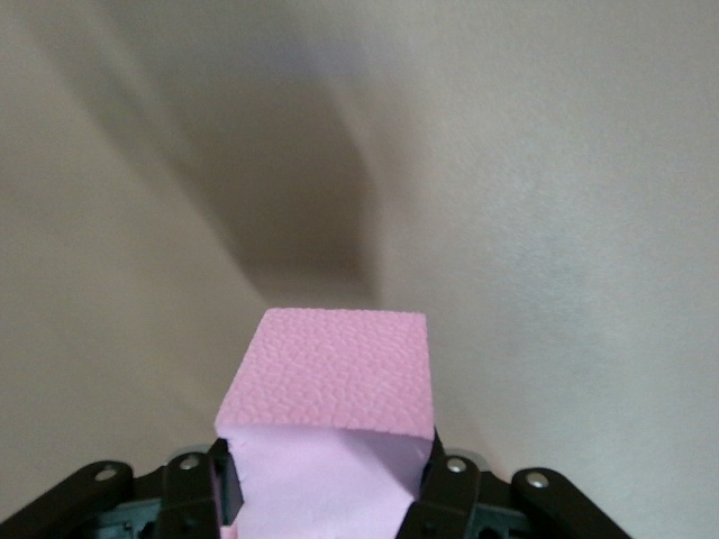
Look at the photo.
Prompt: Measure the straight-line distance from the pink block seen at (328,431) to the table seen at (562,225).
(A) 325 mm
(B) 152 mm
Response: B

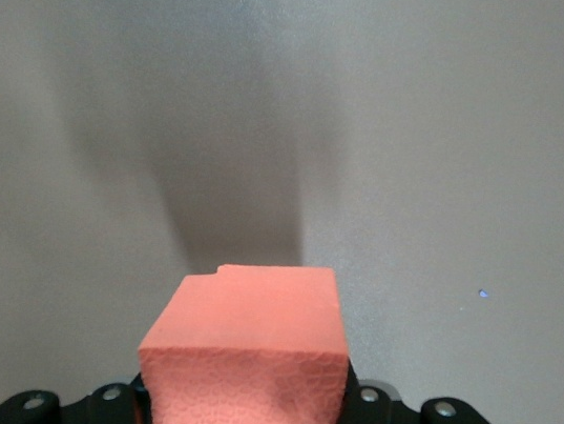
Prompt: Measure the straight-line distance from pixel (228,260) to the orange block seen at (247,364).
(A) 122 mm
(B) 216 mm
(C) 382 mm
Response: A

